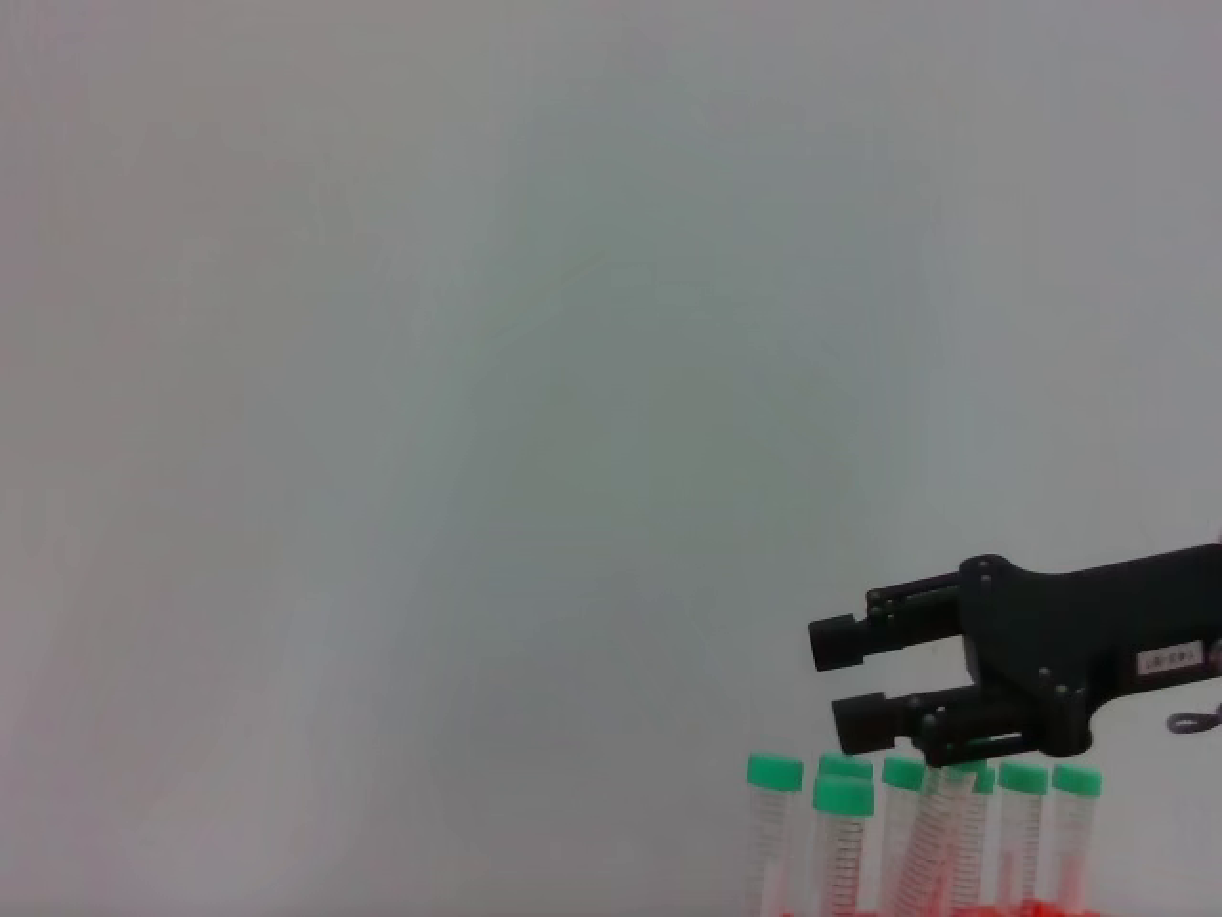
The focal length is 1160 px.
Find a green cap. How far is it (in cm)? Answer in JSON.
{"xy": [770, 772], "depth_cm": 34.8}
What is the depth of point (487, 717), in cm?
58.6
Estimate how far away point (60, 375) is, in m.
0.527
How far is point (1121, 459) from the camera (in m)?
0.672
